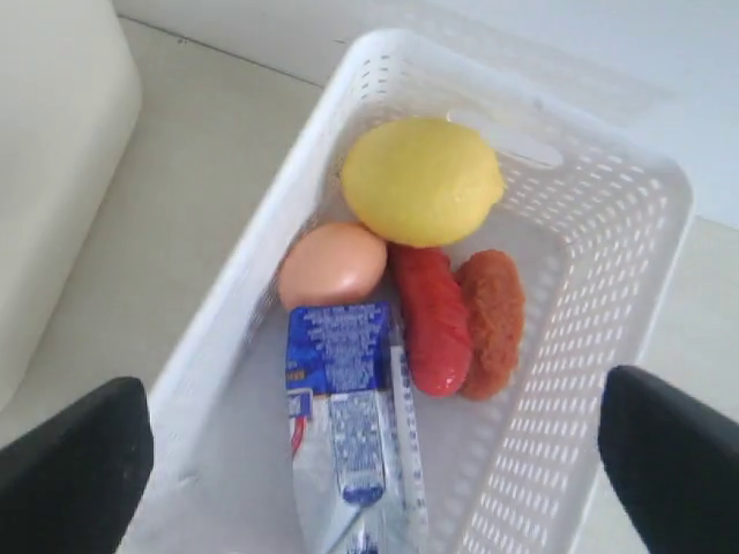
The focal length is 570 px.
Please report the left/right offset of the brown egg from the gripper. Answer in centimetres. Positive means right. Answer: -1.4
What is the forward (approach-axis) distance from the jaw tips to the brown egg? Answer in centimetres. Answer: 12.8
